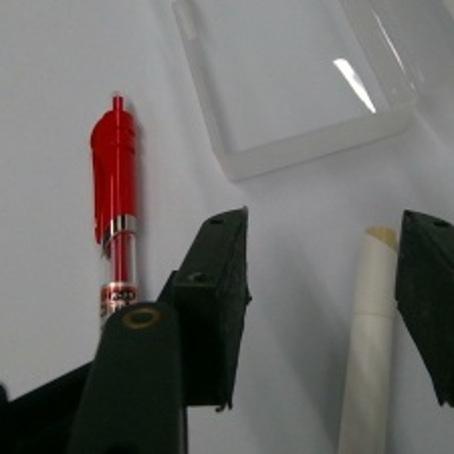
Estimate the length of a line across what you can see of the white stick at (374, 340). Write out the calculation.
Real size ≈ 1.3 cm
Endpoints: (351, 338), (395, 343)
Apparent size = sqrt((395 - 351)^2 + (343 - 338)^2) = 44 px
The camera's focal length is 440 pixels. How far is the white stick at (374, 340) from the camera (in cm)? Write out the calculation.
Depth = focal length * real size / apparent size = 440 * 1.3 / 44 = 13.0 cm
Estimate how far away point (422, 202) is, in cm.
15.5
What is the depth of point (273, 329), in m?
0.14
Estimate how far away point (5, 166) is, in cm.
17.0
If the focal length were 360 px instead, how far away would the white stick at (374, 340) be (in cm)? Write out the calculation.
Depth = focal length * real size / apparent size = 360 * 1.3 / 44 = 10.6 cm
